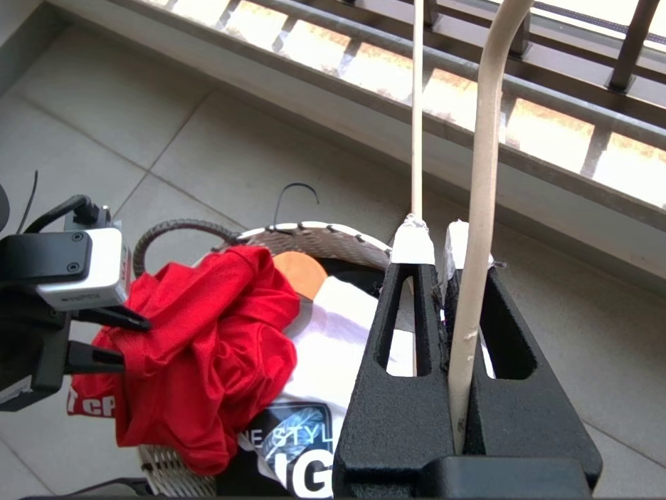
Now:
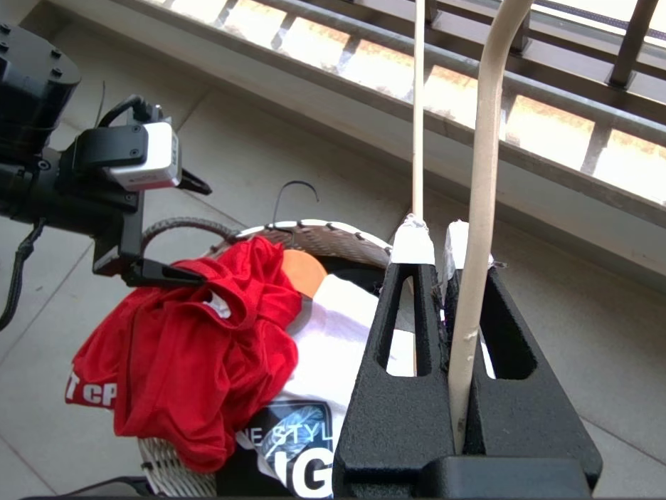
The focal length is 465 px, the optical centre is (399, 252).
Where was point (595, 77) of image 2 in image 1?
[595, 81]
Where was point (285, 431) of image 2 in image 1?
[285, 433]
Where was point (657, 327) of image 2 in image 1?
[656, 329]
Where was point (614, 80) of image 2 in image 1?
[613, 84]
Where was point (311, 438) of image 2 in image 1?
[311, 440]
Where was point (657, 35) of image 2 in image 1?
[656, 39]
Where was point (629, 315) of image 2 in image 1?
[628, 317]
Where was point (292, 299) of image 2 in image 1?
[289, 302]
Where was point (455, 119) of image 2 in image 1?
[455, 122]
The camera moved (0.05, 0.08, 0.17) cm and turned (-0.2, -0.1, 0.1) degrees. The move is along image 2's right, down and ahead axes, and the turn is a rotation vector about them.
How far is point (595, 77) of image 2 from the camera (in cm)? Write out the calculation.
Match in image 1: (595, 81)
Lens distortion: small
Corrected for the turn = (595, 81) rotated by (0.2, 0.1, -0.1) degrees = (596, 79)
Parallax in y = 79 − 77 = 2 px, too small to triangulate
Depth ≈ 51.9 cm
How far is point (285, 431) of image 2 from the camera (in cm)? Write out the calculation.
Match in image 1: (285, 433)
Lens distortion: small
Corrected for the turn = (285, 433) rotated by (0.2, 0.1, -0.1) degrees = (286, 431)
Parallax in x = 286 − 285 = 1 px, too small to triangulate
Depth ≈ 44.4 cm
